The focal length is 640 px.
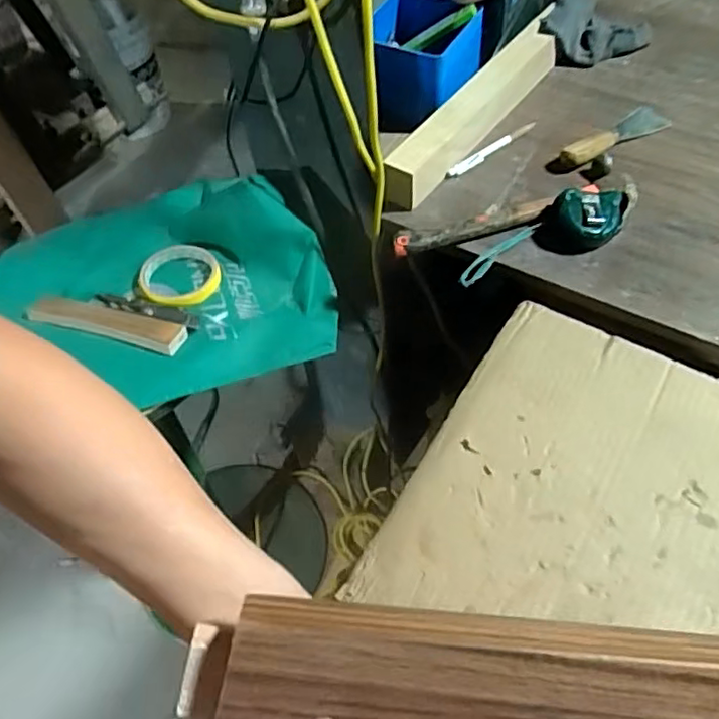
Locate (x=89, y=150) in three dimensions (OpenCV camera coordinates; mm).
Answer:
(-730, -564, 1721)

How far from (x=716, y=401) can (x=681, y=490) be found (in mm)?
102

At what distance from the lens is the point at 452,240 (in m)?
0.671

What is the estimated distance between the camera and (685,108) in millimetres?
807

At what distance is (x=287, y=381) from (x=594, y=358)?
1059mm

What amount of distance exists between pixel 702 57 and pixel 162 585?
941 millimetres

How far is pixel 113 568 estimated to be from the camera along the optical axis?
350mm

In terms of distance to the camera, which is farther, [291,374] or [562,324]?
[291,374]

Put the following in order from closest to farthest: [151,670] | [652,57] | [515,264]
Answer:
[515,264]
[652,57]
[151,670]

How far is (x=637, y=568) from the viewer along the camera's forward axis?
491 millimetres

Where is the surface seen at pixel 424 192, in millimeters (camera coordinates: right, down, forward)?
(74, -189, 721)

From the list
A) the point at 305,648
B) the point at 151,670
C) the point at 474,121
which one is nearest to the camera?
the point at 305,648

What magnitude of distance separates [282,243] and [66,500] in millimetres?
468

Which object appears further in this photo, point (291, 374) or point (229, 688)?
point (291, 374)

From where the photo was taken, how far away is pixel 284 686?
0.304 metres

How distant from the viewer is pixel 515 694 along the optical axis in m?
0.310

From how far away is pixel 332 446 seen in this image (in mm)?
1406

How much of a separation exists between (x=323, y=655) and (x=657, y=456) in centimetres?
36.9

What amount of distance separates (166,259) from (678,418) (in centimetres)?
57.5

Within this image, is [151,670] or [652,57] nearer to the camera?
[652,57]

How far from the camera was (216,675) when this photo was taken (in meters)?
0.308

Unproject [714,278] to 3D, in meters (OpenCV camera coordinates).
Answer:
(0.352, -0.080, 0.632)

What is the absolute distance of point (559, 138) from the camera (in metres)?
0.781
